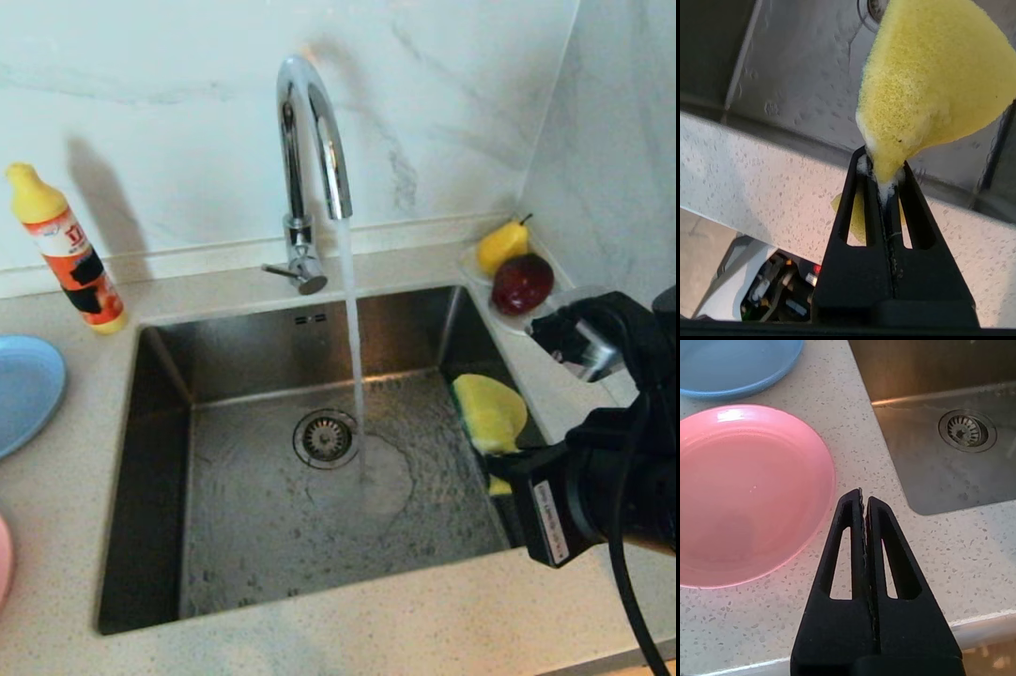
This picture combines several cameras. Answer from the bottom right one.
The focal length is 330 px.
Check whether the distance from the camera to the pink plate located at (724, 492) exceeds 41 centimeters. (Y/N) N.
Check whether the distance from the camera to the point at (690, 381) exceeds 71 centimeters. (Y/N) N.
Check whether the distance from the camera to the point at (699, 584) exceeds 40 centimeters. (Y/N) N.
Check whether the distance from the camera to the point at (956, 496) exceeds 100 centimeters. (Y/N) N.
